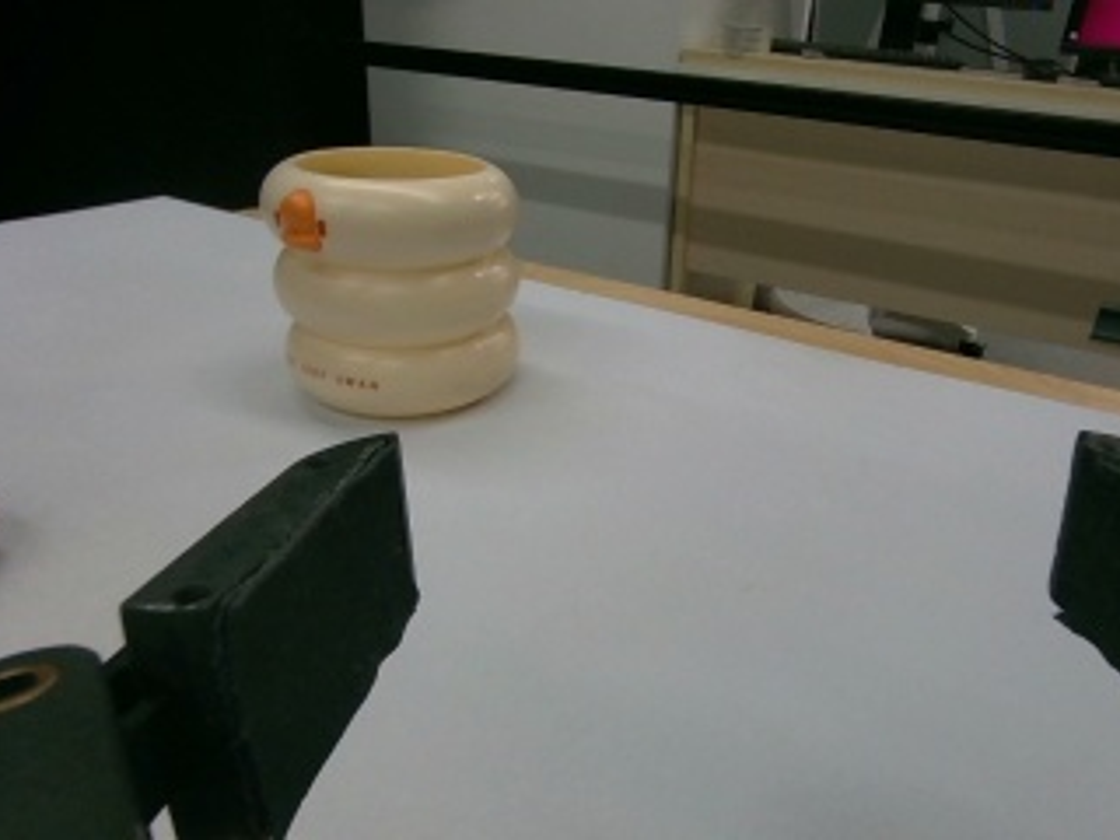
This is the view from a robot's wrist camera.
Q: From this photo, how wide is the cup in inches?
A: 4
Q: the depth at the cup in inches?
A: 12
